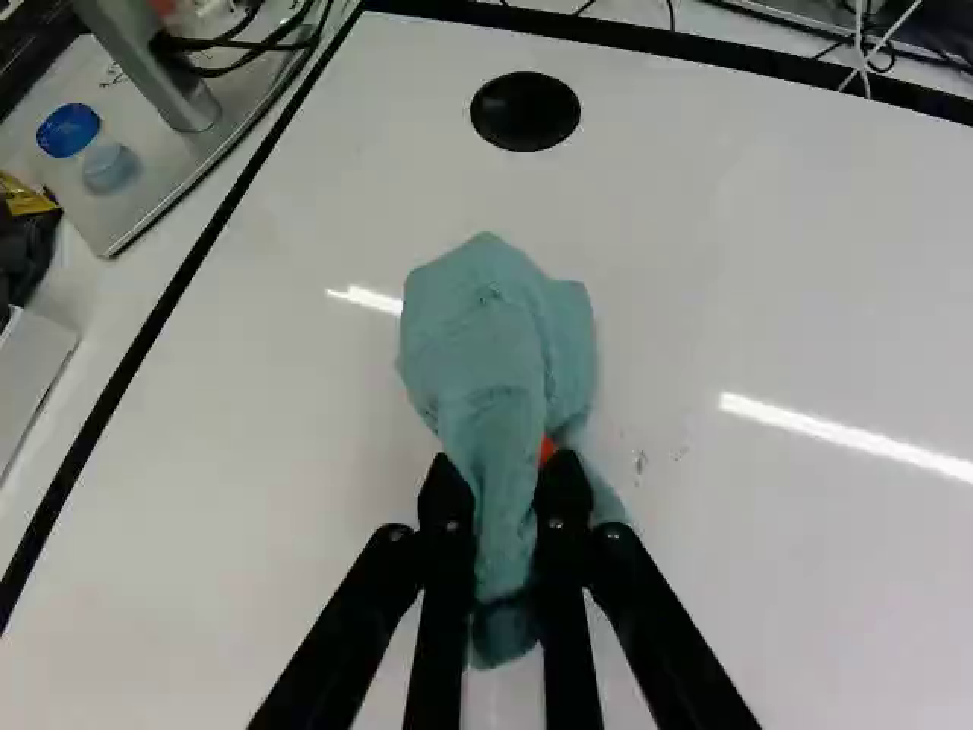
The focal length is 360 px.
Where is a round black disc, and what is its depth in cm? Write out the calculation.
Pixel: (525, 111)
Edges: (470, 112), (579, 112)
Size in pixels = 579 - 470 = 109 px
Actual size ≈ 8.5 cm
Depth = focal length × actual size / size in pixels = 360 × 8.5 / 109 = 28.1 cm
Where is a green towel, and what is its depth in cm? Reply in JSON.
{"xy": [494, 326], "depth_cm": 14.2}
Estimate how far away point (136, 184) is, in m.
0.313
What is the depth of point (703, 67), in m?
0.292
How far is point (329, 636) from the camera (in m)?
0.092
